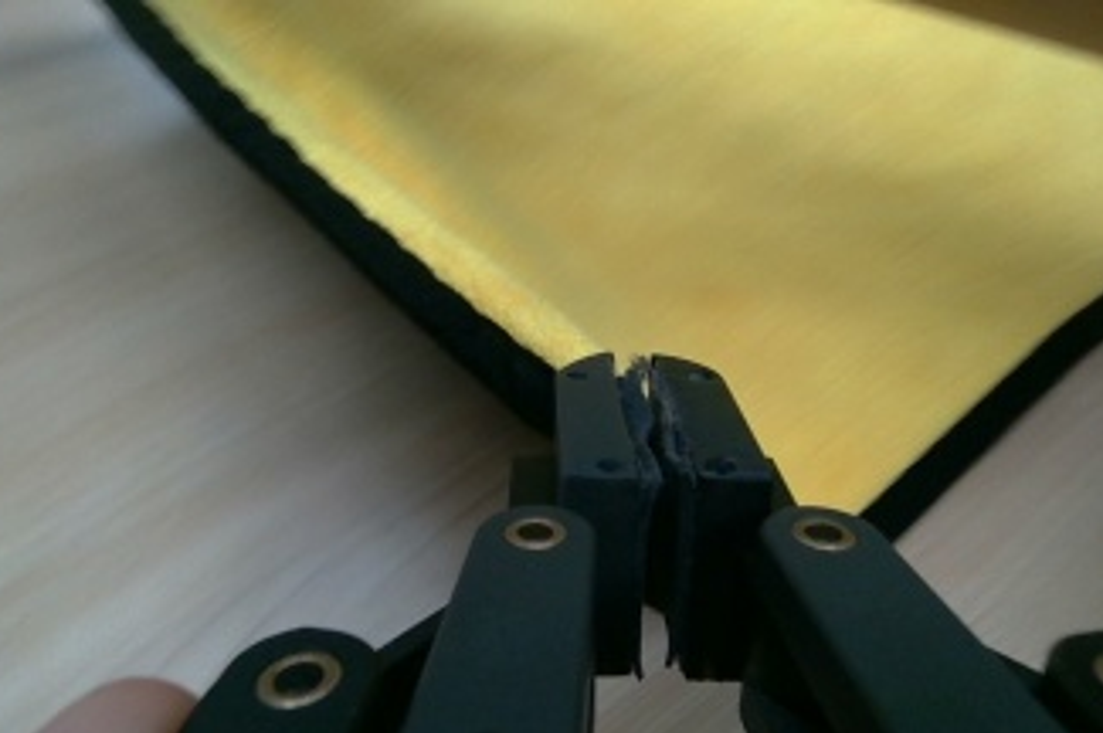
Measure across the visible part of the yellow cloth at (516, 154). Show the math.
True span ≈ 26.4 cm
Endpoints: (206, 66), (1071, 313)
Apparent span = sqrt((1071 - 206)^2 + (313 - 66)^2) = 900 px
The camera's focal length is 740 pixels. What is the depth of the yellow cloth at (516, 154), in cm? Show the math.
Depth = focal length * true span / apparent span = 740 * 26.4 / 900 = 21.7 cm
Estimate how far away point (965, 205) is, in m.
0.240
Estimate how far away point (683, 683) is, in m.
0.158
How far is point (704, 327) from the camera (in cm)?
20.7
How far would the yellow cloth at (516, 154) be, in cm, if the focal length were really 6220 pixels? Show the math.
Depth = focal length * true span / apparent span = 6220 * 26.4 / 900 = 182.5 cm
